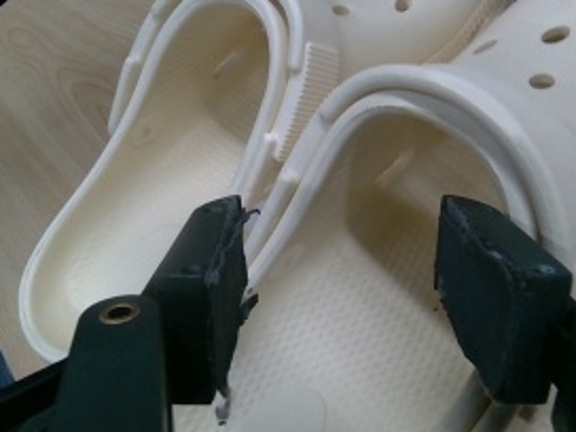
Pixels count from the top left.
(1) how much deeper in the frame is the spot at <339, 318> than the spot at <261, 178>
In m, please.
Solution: Depth difference is 0.039 metres.
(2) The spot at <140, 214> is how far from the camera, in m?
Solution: It's about 0.204 metres away.
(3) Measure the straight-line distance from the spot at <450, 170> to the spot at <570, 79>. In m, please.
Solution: Around 0.066 metres.
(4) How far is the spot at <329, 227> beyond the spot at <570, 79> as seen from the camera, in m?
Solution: The spot at <329, 227> is farther by 0.045 metres.
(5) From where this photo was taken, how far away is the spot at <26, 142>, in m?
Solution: Close to 0.315 metres.
